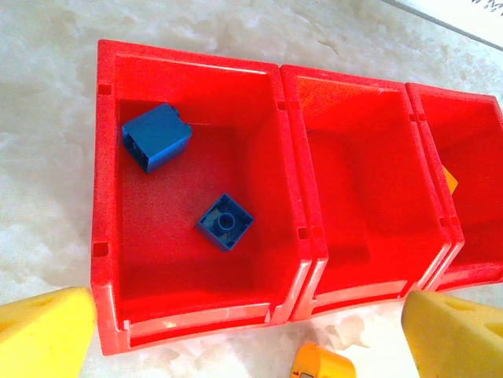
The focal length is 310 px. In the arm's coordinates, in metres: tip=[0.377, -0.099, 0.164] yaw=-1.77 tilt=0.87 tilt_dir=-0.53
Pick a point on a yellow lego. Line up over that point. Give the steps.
Yellow lego: pixel (322, 364)
Where the gripper would land: (183, 304)
Gap right in the picture ≈ 0.100 m
Gap up in the picture ≈ -0.038 m
Picture right, in the arm's axes = (cos(yaw), sin(yaw)) = (cos(-1.77), sin(-1.77)) = (-0.198, -0.980)
Picture up, in the arm's axes = (-sin(yaw), cos(yaw)) = (0.980, -0.198)
Move = gap right × picture right + gap up × picture up = 0.100 × (-0.198, -0.980) + (-0.038) × (0.980, -0.198) = (-0.057, -0.090) m
New position = tip + move = (0.377, -0.099) + (-0.057, -0.090) = (0.320, -0.189) m
Length of the move = √((-0.057)² + (-0.090)²) = 0.107 m
Lined up already (within 0.02 m)? 0.107 ≥ 0.02, so no
